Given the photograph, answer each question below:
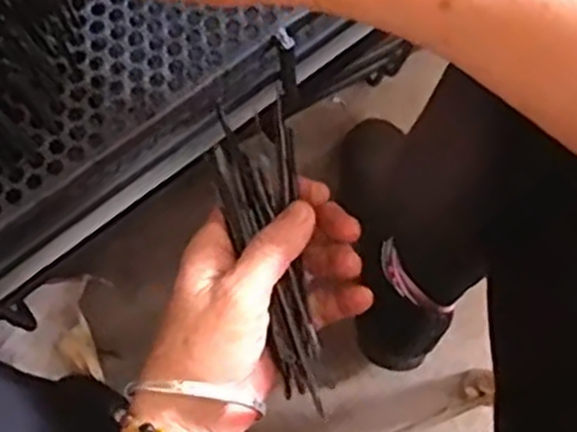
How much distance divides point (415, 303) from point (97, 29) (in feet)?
1.317

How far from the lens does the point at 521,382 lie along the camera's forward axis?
0.464m

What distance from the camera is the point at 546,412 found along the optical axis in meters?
0.456

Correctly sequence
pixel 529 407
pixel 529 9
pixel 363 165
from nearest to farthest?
1. pixel 529 9
2. pixel 529 407
3. pixel 363 165

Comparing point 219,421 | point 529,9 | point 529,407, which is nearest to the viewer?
point 529,9

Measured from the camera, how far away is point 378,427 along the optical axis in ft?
2.577

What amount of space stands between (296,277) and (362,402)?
45.6 centimetres

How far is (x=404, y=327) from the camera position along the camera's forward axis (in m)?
0.710

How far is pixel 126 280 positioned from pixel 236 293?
496mm

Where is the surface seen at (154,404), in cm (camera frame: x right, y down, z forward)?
(-5.7, 8.0, 32.7)

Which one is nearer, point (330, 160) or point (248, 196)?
point (248, 196)

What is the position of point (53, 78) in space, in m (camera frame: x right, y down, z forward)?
(-0.118, -0.069, 0.385)

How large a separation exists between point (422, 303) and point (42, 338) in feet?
1.238

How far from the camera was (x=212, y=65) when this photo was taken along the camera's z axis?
0.387 metres

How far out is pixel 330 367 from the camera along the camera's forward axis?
802 mm

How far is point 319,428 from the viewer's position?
0.786 metres

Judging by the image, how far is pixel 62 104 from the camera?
38.2cm

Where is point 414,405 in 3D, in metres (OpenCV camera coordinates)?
(0.127, 0.192, 0.792)

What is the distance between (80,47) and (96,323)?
17.49 inches

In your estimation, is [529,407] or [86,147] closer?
[86,147]

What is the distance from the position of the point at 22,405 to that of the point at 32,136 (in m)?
0.130

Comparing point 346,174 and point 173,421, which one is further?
point 346,174

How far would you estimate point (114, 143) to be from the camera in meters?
0.376
